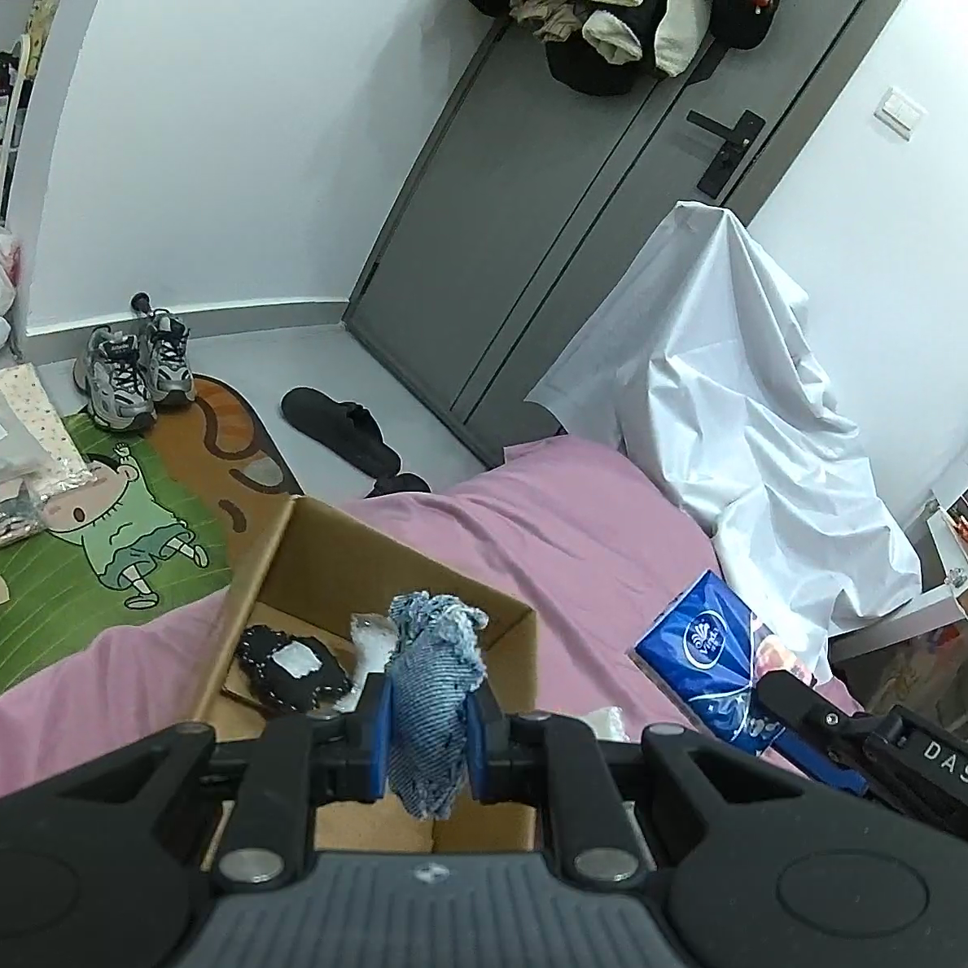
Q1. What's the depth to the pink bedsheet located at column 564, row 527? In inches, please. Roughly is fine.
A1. 21 inches.

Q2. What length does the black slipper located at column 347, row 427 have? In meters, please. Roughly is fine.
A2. 0.27 meters.

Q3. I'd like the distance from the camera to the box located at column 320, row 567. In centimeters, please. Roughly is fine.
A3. 32 centimeters.

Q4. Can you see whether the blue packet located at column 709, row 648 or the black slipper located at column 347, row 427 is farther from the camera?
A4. The black slipper.

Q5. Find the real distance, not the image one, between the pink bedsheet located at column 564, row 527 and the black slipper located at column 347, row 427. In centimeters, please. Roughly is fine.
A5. 68 centimeters.

